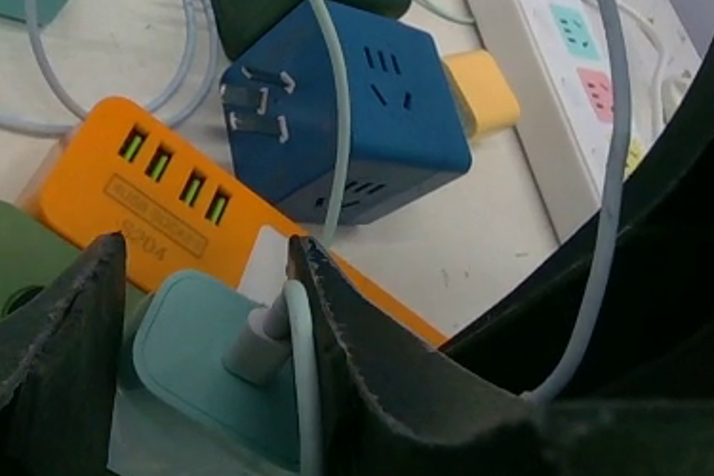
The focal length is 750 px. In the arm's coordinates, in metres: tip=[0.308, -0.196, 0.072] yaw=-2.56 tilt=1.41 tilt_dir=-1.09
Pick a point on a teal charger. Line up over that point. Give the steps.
Teal charger: pixel (204, 438)
Where the gripper would land: (66, 340)
Offset right in the picture ≈ -0.001 m
Offset up in the picture ≈ -0.035 m
Picture right, in the arm's axes = (cos(yaw), sin(yaw)) = (cos(-2.56), sin(-2.56)) = (-0.836, -0.549)
Picture up, in the arm's axes = (-sin(yaw), cos(yaw)) = (0.549, -0.836)
Move = offset right × picture right + offset up × picture up = -0.001 × (-0.836, -0.549) + (-0.035) × (0.549, -0.836) = (-0.018, 0.030) m
Goal = tip + move = (0.308, -0.196) + (-0.018, 0.030) = (0.290, -0.166) m
Distance to move = √((-0.018)² + 0.030²) = 0.035 m
Lined up before the move (within 0.02 m)? 0.035 ≥ 0.02, so no
